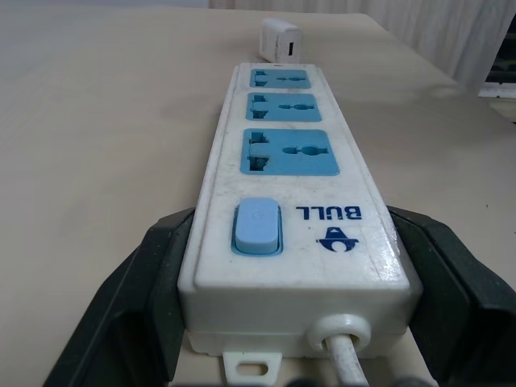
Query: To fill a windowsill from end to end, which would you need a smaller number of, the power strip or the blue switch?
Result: the power strip
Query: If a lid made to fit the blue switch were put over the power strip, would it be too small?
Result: yes
